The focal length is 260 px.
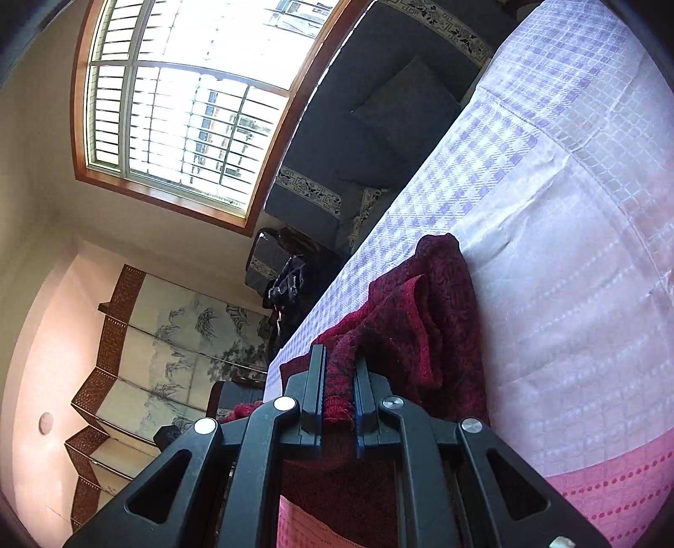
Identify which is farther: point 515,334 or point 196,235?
point 196,235

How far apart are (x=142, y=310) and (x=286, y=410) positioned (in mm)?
2356

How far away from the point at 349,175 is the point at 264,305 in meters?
1.100

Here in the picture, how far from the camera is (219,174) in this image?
1.621 m

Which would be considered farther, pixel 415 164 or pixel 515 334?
pixel 415 164

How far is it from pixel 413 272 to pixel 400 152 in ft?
2.965

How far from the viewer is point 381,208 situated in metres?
1.076

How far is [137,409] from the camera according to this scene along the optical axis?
1.424 metres

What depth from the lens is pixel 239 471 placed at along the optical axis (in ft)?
0.158

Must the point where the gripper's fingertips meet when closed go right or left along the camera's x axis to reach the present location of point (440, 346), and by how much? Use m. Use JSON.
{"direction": "right", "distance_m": 0.075}

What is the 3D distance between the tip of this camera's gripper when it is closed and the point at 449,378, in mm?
92

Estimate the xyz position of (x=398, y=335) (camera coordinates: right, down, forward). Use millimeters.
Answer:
(49, 38, 200)

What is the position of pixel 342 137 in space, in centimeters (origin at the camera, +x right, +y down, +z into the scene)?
(2.6, -64.5, 99.5)

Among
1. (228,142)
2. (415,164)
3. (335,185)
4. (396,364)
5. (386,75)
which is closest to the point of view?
(396,364)

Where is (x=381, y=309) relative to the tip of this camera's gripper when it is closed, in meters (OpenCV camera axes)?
(0.038, -0.017, 0.093)

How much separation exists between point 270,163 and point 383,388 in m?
1.484

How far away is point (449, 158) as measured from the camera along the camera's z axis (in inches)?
11.67

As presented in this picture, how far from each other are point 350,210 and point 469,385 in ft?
3.817

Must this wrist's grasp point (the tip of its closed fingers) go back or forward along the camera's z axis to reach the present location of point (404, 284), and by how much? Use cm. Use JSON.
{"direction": "forward", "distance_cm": 8.2}

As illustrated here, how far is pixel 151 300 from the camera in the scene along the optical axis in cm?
181.9

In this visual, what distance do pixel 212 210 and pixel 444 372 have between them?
1.892 meters

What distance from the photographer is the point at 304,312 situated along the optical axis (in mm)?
1178

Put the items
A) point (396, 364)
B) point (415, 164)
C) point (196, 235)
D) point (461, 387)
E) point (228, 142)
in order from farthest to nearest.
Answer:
1. point (196, 235)
2. point (228, 142)
3. point (415, 164)
4. point (461, 387)
5. point (396, 364)

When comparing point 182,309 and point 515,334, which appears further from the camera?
point 182,309

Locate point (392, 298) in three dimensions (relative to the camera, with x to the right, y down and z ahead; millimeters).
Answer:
(47, 10, 215)

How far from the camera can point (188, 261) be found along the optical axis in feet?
6.452

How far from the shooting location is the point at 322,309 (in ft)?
1.919
